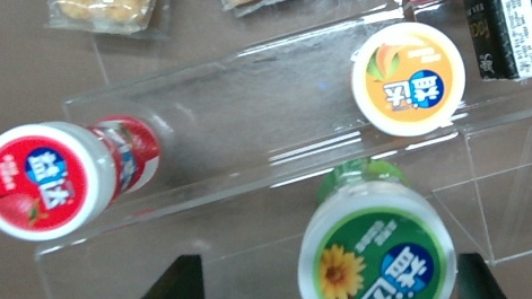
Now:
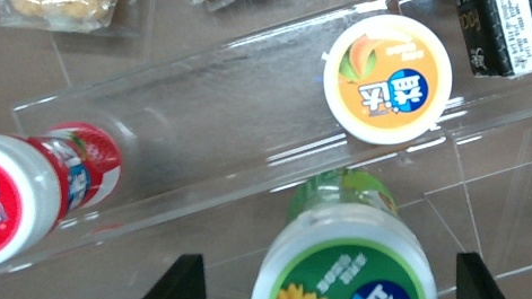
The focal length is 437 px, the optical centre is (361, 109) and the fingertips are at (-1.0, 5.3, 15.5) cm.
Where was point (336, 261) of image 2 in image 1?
[372, 226]
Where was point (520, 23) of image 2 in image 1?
[525, 31]
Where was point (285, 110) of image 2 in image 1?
[309, 107]
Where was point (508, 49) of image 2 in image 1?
[514, 54]
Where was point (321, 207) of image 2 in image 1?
[355, 184]
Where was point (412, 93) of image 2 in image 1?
[430, 91]
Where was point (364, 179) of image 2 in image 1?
[385, 167]
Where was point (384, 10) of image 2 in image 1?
[401, 19]
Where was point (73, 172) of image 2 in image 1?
[124, 158]
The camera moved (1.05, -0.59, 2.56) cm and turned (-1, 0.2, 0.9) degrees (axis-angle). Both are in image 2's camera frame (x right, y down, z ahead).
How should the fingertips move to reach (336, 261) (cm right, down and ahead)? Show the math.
Same point in image 1: (372, 226)
Lens distortion: small
Corrected for the turn = (372, 226) rotated by (1, -0.2, -0.9) degrees = (372, 218)
Parallax in y = 218 - 261 = -43 px
Pixels from centre = 218 - 109 = 109 px
Depth = (focal length × move down - pixels from centre × move ahead) / parallax = (437 × (-0.59) - 109 × 2.56) / (-43) = (-257.83 - 279.04) / (-43) = -536.87 / (-43) = 12.5 cm
Right of the camera = (x - centre x) × depth / focal length = (336 - 361) × 12.5 / 437 = -0.7 cm
Down from the camera = (y - centre y) × depth / focal length = (261 - 109) × 12.5 / 437 = 4.3 cm
From the fingertips = (right, down, depth) - fingertips = (-0.7, 4.3, 12.5) - (-1.0, 5.3, 15.5) = (0.3, -1.0, -3.0) cm
Is that point where the fingertips would close? maybe
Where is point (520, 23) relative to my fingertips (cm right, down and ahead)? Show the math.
Same point in image 1: (525, 31)
Lens distortion: small
Corrected for the turn = (525, 31) rotated by (1, -0.2, -0.9) degrees = (522, 21)
Parallax in x = 522 - 520 = 2 px, too small to triangulate
Depth by eye ≈ 21.1 cm
Right of the camera = (x - centre x) × depth / focal length = (520 - 361) × 21.1 / 437 = 7.7 cm
Down from the camera = (y - centre y) × depth / focal length = (23 - 109) × 21.1 / 437 = -4.2 cm
From the fingertips = (right, down, depth) - fingertips = (7.7, -4.2, 21.1) - (-1.0, 5.3, 15.5) = (8.7, -9.5, 5.6) cm
Is that point where the fingertips would close? no
